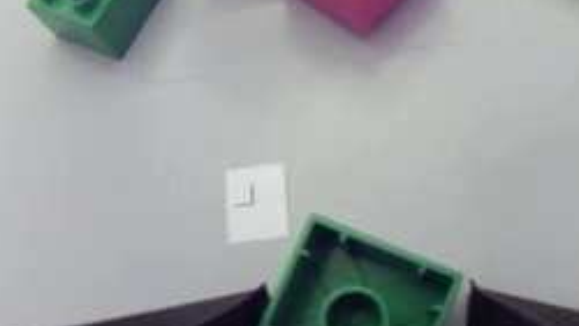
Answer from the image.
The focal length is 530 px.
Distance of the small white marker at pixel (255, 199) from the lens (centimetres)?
Roughly 12.5 centimetres
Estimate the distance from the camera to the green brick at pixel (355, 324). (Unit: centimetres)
Roughly 9.6 centimetres
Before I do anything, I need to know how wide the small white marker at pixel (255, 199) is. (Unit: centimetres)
Roughly 1.5 centimetres
